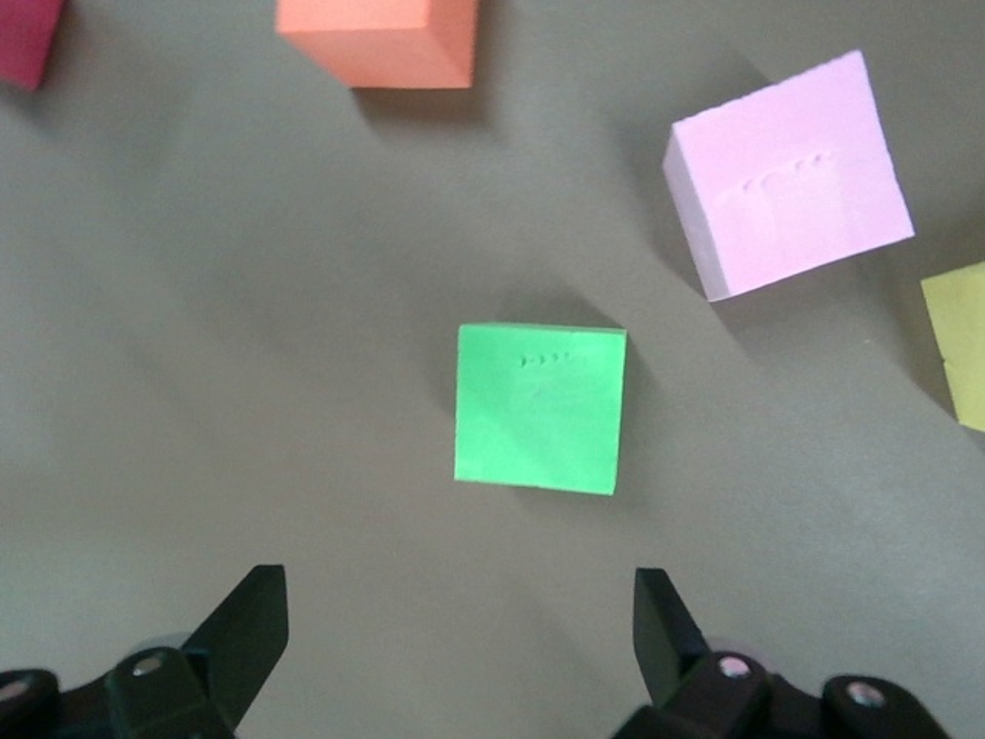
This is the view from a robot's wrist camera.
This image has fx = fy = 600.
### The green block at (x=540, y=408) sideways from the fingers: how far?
right by 2.6cm

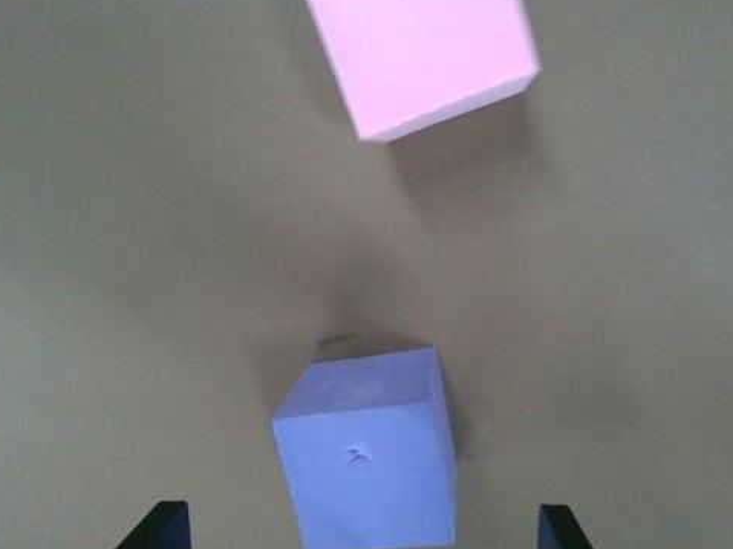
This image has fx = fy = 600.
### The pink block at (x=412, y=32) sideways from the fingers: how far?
right by 1.4cm

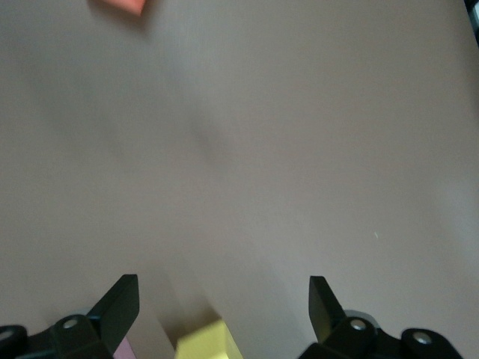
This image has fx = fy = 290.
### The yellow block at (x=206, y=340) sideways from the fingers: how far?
left by 3.0cm

